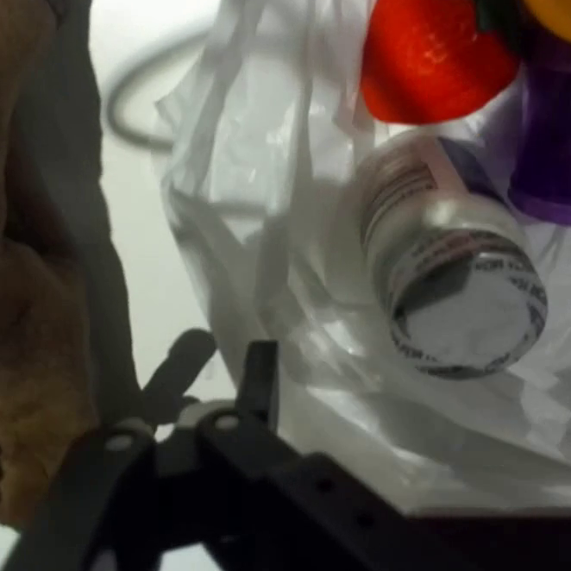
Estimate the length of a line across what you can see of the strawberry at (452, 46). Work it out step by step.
True size ≈ 4.1 cm
Opposite edges: (364, 46), (517, 46)
Apparent size = 517 − 364 = 153 px
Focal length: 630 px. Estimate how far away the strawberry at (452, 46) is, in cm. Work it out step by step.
Distance from the camera = focal length × true size ÷ apparent size = 630 × 4.1 ÷ 153 = 16.9 cm
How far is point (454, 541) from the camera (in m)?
0.09
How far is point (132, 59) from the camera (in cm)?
20.6
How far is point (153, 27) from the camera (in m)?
0.20
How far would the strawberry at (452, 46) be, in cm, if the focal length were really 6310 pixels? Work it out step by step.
Distance from the camera = focal length × true size ÷ apparent size = 6310 × 4.1 ÷ 153 = 169.1 cm
